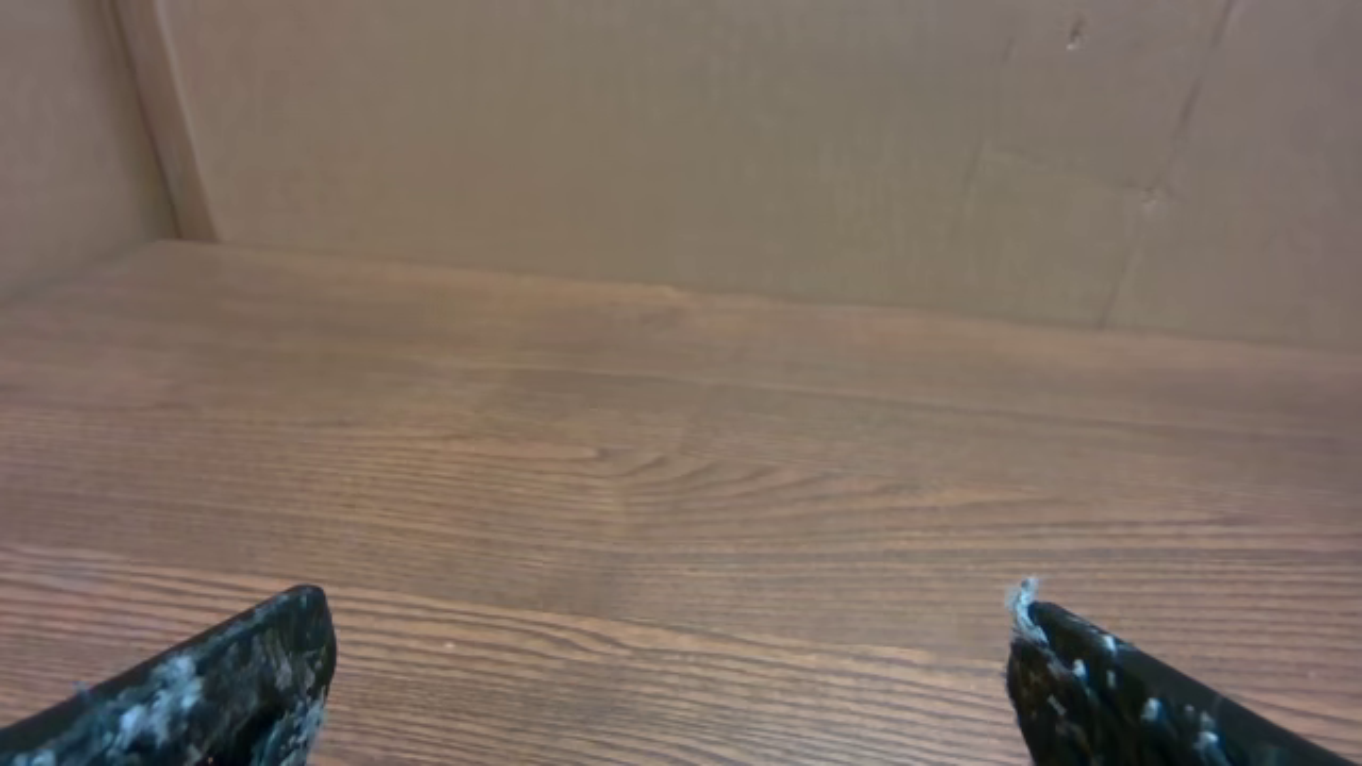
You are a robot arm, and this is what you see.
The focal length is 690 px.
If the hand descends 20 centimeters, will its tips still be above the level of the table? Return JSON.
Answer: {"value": false}
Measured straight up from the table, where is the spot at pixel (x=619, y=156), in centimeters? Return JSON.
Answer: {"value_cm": 10.7}
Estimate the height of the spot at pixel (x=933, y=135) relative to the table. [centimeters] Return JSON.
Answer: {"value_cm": 14.5}
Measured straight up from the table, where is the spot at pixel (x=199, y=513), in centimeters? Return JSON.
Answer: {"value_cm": 0.0}
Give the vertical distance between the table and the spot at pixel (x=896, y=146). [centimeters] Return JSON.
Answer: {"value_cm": 13.4}
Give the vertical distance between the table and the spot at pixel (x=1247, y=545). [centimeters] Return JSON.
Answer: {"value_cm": 0.0}
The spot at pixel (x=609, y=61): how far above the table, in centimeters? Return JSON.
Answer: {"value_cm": 18.1}
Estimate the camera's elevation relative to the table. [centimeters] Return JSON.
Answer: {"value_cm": 24.4}
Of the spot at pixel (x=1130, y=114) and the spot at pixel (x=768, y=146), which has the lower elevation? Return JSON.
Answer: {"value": "spot at pixel (x=768, y=146)"}
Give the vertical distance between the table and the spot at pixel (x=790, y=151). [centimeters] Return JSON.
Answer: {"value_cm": 12.3}
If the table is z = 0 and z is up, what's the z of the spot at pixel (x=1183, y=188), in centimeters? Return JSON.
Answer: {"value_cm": 12.1}
